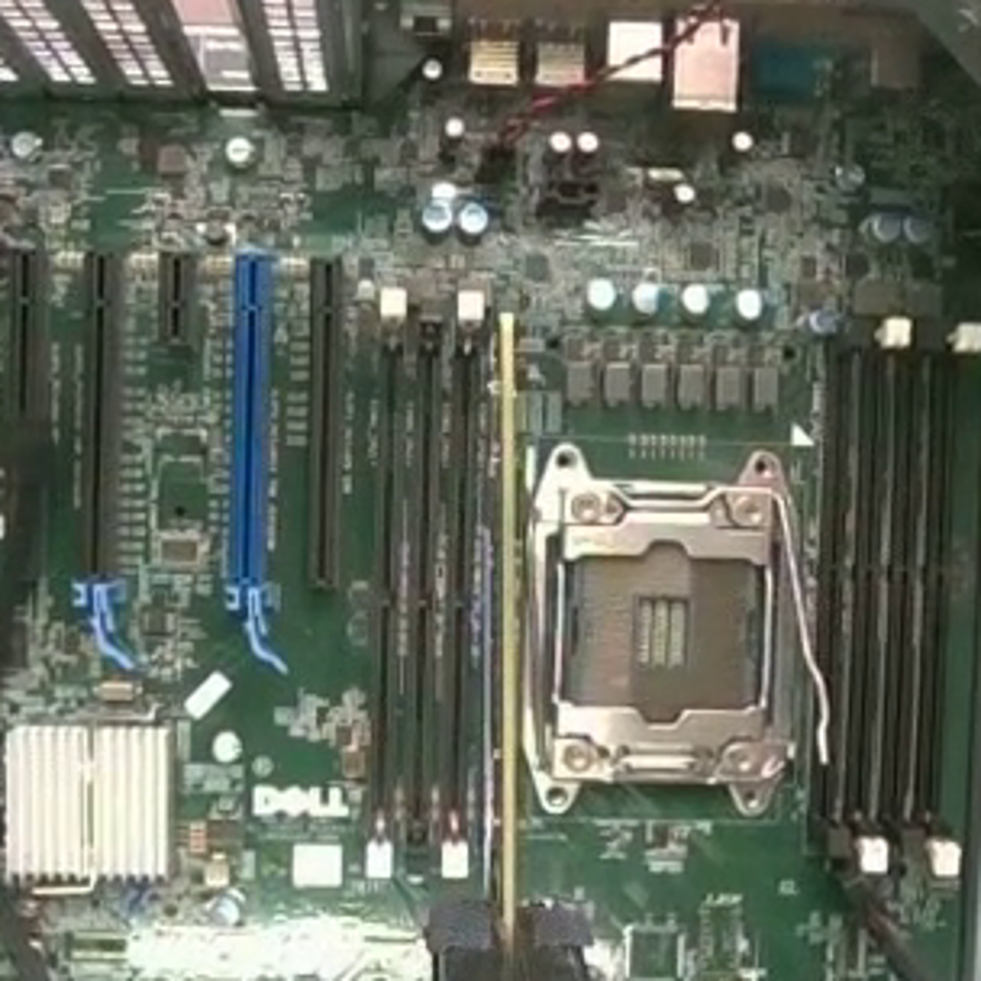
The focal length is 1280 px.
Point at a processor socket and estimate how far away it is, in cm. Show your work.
Position in the image: (659, 601)
Endpoints: (658, 482), (658, 782)
Size in pixels = 782 − 482 = 300 px
Actual size ≈ 8.4 cm
Depth = focal length × actual size / size in pixels = 1280 × 8.4 / 300 = 35.8 cm
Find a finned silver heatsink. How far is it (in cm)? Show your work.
Position in the image: (88, 788)
Endpoints: (88, 727), (88, 892)
Size in pixels = 892 − 727 = 165 px
Actual size ≈ 4.7 cm
Depth = focal length × actual size / size in pixels = 1280 × 4.7 / 165 = 36.5 cm
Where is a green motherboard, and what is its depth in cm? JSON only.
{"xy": [253, 747], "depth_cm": 35.8}
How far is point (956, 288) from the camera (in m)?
0.361
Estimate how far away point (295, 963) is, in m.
0.360
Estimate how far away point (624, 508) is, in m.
0.356
